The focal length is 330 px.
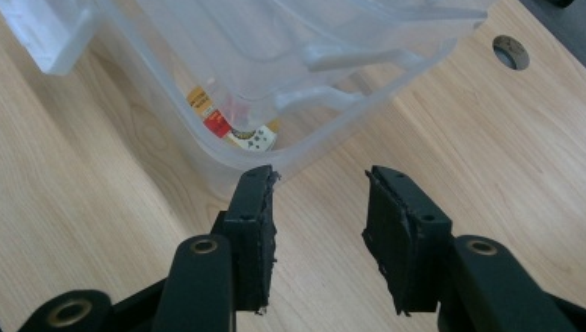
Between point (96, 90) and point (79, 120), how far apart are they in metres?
0.027

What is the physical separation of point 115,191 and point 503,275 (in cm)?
23.1

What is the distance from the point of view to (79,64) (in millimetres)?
252

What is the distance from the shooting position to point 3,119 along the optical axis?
225mm

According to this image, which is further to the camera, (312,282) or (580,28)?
(580,28)

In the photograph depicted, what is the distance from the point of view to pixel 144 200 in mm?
227

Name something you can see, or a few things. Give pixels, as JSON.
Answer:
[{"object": "box", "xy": [276, 58]}]

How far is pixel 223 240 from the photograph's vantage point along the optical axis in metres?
0.072

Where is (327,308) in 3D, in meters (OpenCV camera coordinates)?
(0.025, 0.101, 0.231)

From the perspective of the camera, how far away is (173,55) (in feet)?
0.894

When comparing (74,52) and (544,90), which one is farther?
(544,90)

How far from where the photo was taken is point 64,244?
206 mm

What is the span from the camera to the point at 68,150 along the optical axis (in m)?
0.227

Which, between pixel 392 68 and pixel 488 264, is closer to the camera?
pixel 488 264

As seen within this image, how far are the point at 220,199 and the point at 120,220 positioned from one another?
0.068 meters

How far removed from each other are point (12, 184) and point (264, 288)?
8.67 inches

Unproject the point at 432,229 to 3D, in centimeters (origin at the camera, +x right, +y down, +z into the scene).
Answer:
(3.1, 1.4, 7.3)

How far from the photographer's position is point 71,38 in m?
0.175
